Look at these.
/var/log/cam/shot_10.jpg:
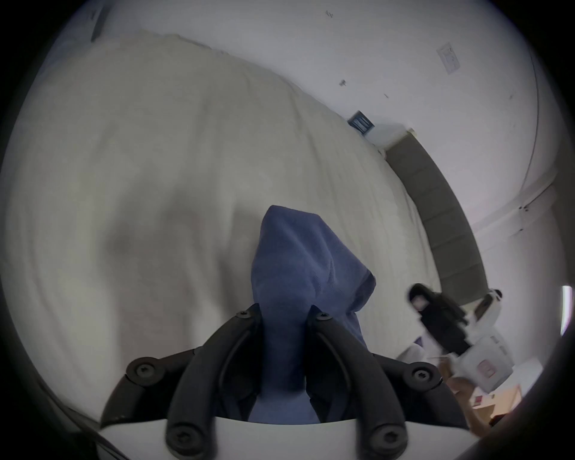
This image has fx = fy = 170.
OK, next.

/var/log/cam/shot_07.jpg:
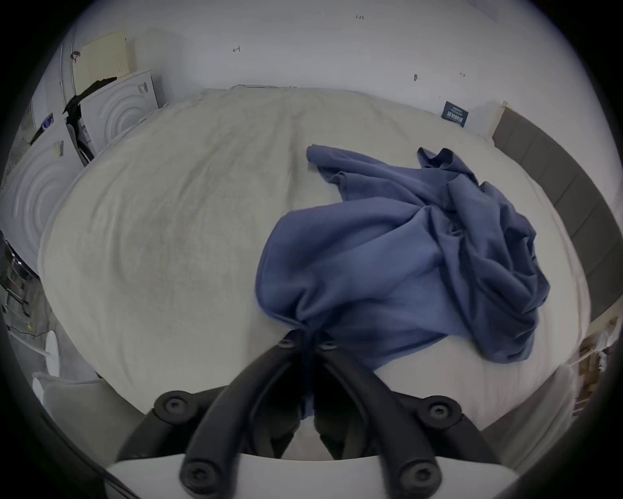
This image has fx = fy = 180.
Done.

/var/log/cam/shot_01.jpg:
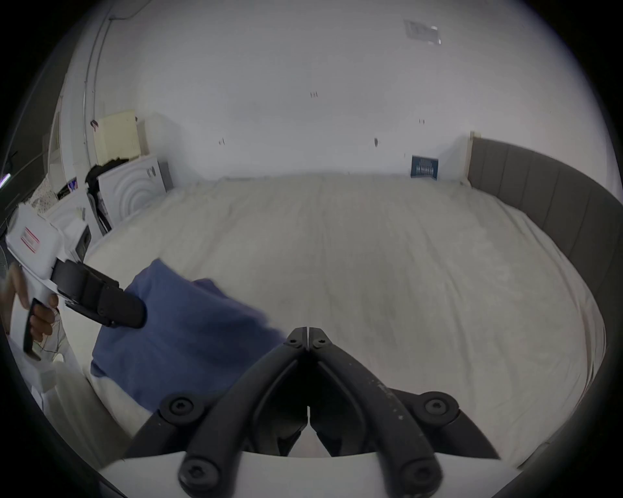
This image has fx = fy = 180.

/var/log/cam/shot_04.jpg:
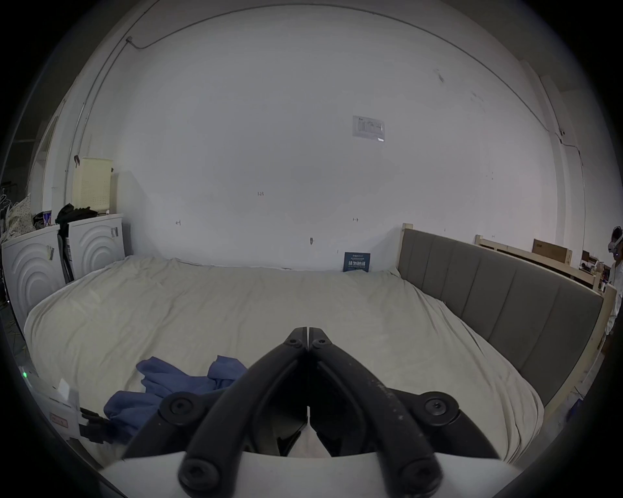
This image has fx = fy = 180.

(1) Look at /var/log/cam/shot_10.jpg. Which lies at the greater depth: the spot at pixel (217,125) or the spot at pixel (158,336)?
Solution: The spot at pixel (217,125) is farther.
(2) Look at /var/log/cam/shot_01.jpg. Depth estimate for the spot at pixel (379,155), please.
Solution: I'd estimate 93.4 centimetres.
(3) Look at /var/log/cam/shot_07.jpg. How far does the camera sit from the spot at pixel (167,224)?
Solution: The camera is 15.9 centimetres from the spot at pixel (167,224).
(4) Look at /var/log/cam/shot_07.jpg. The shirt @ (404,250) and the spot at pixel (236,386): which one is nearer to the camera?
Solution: That would be the spot at pixel (236,386).
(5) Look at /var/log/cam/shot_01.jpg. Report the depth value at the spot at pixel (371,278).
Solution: 28.4 centimetres.
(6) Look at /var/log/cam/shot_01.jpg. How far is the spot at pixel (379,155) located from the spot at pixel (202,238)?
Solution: Approximately 98.9 centimetres.
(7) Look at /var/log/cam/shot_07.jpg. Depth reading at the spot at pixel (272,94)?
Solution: The spot at pixel (272,94) sits about 50.9 centimetres away.
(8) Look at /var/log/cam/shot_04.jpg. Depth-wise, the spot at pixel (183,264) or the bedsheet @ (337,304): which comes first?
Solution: Pretty sure it's the bedsheet @ (337,304).
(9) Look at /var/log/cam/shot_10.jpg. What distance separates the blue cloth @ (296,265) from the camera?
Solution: Approximately 12.1 centimetres.
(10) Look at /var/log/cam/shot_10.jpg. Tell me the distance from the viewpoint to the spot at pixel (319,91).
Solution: 77.1 centimetres, roughly.
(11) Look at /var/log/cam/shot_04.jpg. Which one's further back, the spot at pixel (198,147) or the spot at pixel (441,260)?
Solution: The farther one is the spot at pixel (198,147).
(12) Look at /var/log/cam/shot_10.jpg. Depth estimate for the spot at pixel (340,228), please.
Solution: Roughly 30.1 centimetres from the viewpoint.
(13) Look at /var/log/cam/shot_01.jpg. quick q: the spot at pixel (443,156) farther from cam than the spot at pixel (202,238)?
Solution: yep
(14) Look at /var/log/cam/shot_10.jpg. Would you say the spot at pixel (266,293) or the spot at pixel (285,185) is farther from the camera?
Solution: I'd go with the spot at pixel (285,185).
